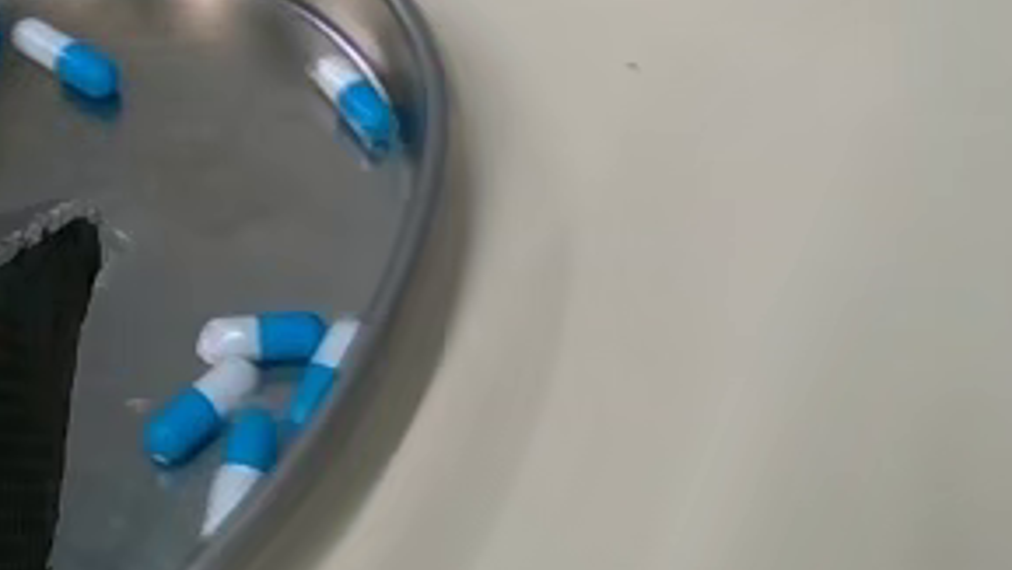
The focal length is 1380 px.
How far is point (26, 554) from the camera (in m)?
0.084
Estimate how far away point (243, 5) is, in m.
0.264
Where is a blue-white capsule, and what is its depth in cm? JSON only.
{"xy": [183, 424], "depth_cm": 20.7}
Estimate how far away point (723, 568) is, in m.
0.204
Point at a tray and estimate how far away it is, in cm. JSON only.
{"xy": [222, 180], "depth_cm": 24.4}
